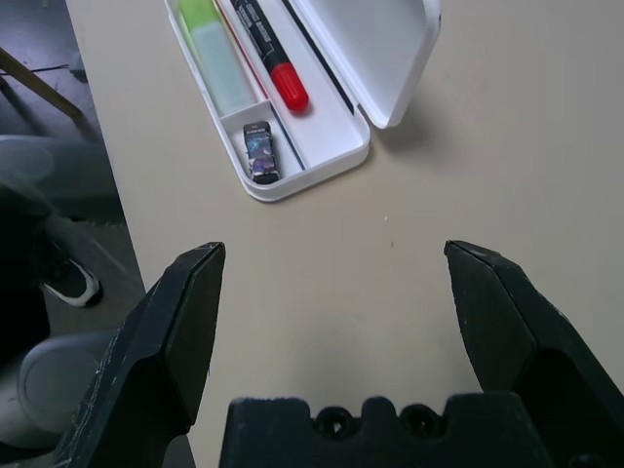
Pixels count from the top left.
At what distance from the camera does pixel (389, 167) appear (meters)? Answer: It's roughly 0.242 meters from the lens.
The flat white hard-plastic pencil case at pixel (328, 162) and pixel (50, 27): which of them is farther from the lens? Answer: That's pixel (50, 27).
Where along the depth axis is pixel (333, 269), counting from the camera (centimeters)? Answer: Roughly 22.0 centimeters.
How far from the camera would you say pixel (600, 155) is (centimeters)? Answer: Approximately 23.5 centimeters.
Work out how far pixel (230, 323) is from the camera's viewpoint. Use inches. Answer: 8.4 inches or so.
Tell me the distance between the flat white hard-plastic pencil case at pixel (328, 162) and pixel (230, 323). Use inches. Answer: They're about 4.3 inches apart.
